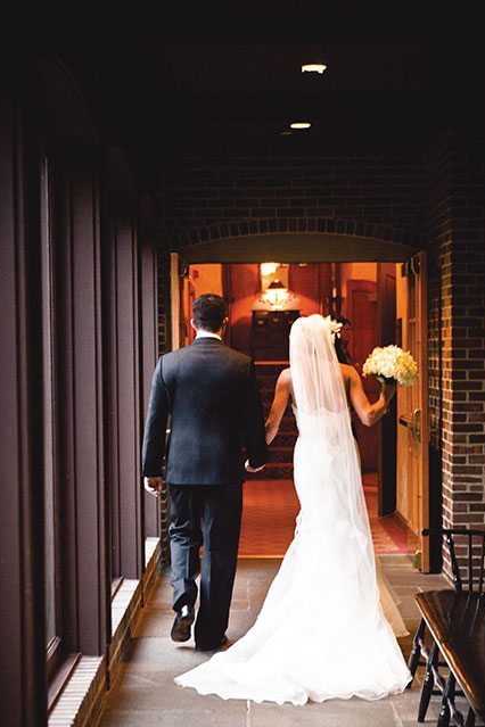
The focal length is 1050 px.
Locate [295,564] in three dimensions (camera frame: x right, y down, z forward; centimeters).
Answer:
(26, 101, 521)

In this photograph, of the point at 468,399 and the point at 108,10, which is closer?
the point at 108,10

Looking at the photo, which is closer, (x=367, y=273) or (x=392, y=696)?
(x=392, y=696)

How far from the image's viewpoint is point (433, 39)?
5342mm

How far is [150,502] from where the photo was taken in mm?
7868

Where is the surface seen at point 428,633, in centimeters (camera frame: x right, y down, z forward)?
(104, 151, 581)

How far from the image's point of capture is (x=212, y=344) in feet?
18.2

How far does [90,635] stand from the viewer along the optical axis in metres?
4.58

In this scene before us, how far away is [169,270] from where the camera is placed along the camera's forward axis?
811 centimetres

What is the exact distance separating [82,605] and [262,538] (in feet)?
14.8

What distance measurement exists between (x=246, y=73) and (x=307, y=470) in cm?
238

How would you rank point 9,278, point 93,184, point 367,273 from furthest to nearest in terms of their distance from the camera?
point 367,273 > point 93,184 > point 9,278

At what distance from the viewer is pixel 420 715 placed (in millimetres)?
4344

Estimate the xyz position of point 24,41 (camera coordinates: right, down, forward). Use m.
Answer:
(-0.63, -0.92, 3.05)

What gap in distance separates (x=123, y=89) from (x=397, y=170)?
3055mm

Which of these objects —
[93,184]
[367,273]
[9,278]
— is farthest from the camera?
[367,273]

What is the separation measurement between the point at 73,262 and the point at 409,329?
4191 mm

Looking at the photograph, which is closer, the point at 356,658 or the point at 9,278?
the point at 9,278

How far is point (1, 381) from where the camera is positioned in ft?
9.65

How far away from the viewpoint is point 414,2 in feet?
16.2

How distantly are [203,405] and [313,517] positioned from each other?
0.81 m

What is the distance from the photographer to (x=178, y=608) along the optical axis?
5506 mm

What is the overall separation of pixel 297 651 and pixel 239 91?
3472mm
